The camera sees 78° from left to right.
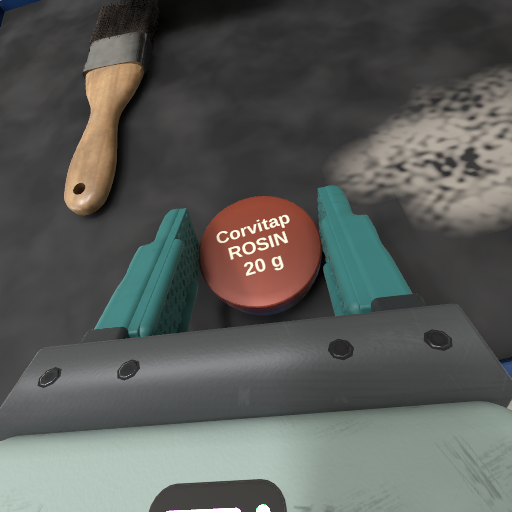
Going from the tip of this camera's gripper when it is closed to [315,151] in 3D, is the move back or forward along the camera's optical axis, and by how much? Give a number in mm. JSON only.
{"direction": "forward", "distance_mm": 46}

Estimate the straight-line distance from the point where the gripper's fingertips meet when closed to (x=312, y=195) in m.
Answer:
0.05

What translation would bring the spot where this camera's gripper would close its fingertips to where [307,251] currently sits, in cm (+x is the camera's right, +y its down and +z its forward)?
(2.4, 1.4, -0.7)

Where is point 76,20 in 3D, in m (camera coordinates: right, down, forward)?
(-0.179, -0.235, 0.313)

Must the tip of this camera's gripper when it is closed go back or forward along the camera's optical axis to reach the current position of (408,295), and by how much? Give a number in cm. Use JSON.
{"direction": "back", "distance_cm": 7.4}

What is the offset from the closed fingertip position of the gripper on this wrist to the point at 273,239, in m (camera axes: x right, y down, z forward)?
(0.009, 0.008, -0.002)

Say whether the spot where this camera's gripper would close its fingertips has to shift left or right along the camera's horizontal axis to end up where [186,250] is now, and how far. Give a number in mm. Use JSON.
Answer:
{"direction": "left", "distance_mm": 30}

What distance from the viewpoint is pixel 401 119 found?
199 mm

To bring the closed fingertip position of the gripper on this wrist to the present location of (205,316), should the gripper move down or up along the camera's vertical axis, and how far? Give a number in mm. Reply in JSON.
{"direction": "down", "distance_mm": 48}

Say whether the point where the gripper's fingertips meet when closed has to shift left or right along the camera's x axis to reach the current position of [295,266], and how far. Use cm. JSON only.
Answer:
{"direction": "right", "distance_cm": 1.8}

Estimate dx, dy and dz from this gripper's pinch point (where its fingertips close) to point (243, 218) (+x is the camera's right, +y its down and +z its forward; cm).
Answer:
(-0.6, -0.3, 0.6)

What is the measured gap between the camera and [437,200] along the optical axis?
0.17 meters

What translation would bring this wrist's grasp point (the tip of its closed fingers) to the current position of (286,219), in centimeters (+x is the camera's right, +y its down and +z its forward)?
(1.5, -0.2, 0.1)

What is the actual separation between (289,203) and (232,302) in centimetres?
5.7

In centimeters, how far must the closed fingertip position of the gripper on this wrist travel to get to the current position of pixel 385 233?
7.2

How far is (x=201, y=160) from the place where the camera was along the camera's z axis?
0.691 ft

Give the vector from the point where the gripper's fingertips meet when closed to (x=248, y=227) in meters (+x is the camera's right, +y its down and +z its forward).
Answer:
(-0.004, 0.002, 0.003)

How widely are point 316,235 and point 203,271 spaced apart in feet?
0.18

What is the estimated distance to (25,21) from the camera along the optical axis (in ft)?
1.08

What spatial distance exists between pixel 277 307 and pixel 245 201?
0.06m
